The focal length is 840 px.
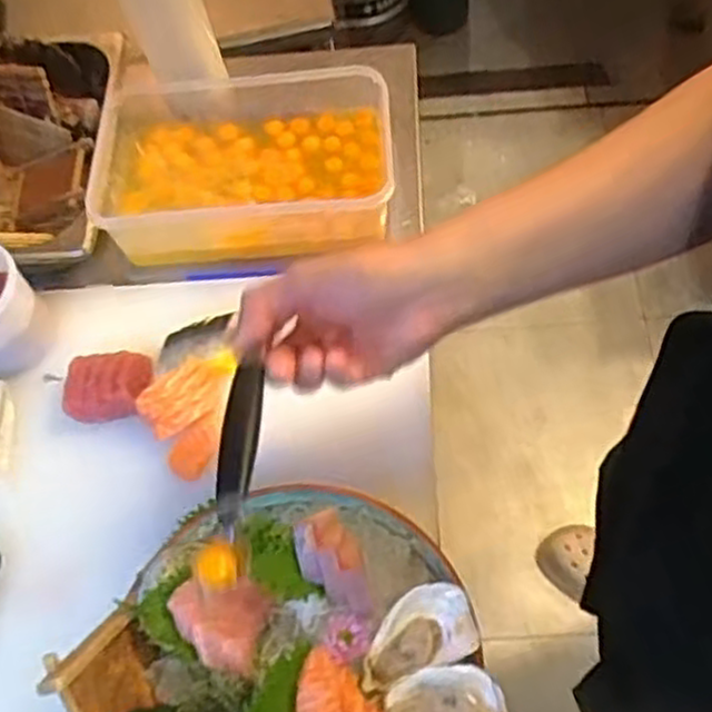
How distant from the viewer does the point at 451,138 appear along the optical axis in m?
1.836

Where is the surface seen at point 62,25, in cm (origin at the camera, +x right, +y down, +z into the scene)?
(-39.7, -45.0, 115.6)

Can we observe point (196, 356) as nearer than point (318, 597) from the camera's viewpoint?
No

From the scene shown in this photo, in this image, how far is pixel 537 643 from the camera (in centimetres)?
142.7

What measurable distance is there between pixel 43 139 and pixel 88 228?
130 millimetres

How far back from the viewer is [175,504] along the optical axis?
2.308 feet

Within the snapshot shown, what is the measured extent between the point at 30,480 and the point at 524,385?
1.069 meters

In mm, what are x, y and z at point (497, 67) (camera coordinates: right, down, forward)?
(324, -657, 1888)

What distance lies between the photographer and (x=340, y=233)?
723 mm

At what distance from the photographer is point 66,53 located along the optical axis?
0.822m

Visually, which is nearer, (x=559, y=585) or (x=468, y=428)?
(x=559, y=585)

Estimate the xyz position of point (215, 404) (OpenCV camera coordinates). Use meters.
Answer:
(-0.110, 0.038, 0.664)

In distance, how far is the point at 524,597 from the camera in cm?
144.4

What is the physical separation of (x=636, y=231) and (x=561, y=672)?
1125 millimetres

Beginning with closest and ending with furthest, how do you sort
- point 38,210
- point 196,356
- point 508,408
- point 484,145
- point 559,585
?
1. point 196,356
2. point 38,210
3. point 559,585
4. point 508,408
5. point 484,145

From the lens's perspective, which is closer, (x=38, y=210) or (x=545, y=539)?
(x=38, y=210)

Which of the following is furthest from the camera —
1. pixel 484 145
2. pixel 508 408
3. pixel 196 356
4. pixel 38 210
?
pixel 484 145

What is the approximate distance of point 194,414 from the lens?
657 mm

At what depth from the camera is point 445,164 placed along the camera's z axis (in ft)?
5.866

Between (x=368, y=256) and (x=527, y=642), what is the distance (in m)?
1.149

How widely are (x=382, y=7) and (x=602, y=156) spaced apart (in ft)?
5.392

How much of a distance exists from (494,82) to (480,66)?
0.051 metres

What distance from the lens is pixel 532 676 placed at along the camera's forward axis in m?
1.412
